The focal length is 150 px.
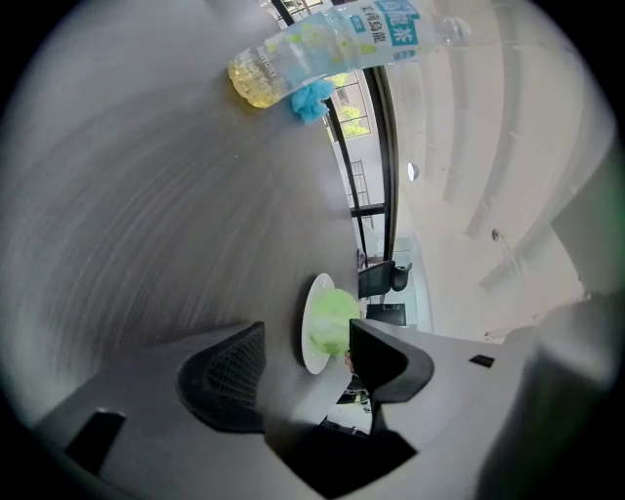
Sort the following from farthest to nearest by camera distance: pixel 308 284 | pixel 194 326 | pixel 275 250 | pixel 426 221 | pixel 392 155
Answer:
1. pixel 426 221
2. pixel 392 155
3. pixel 308 284
4. pixel 275 250
5. pixel 194 326

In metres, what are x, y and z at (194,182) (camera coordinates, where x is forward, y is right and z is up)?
(0.073, -0.072, 0.041)

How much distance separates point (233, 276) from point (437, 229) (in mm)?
5118

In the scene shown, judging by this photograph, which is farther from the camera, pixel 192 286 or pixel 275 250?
pixel 275 250

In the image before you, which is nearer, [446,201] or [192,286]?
[192,286]

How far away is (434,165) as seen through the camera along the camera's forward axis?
344.6 centimetres

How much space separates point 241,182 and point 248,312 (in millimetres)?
106

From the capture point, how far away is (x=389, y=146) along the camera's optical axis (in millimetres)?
523

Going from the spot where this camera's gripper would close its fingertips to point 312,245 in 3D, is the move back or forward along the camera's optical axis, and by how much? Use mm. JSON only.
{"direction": "forward", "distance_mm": 128}

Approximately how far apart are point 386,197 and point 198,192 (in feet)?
2.898

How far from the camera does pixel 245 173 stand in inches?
4.47

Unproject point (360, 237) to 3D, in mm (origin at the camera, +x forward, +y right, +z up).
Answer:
(1182, 402, 89)

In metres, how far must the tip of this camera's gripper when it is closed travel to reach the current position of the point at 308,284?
0.094

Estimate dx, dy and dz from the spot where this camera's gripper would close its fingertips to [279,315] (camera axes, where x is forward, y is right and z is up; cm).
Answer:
(3.0, -4.1, -1.5)

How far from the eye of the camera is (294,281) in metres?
0.173

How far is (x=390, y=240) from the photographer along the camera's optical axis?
1.071 metres

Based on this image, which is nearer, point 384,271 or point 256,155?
point 256,155

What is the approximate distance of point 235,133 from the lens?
0.101m

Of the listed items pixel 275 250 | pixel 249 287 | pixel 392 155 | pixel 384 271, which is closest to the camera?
pixel 249 287

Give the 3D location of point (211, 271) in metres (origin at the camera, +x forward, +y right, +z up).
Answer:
(0.081, -0.063, -0.015)

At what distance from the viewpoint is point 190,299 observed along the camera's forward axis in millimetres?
66

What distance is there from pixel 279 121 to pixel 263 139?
70 mm

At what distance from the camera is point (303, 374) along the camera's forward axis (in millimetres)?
159

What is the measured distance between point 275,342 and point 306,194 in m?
0.210

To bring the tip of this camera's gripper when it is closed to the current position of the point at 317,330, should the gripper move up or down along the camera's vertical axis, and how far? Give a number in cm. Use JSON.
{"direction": "down", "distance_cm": 4.1}

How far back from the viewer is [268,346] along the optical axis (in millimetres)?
122

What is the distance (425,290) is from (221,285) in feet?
16.625
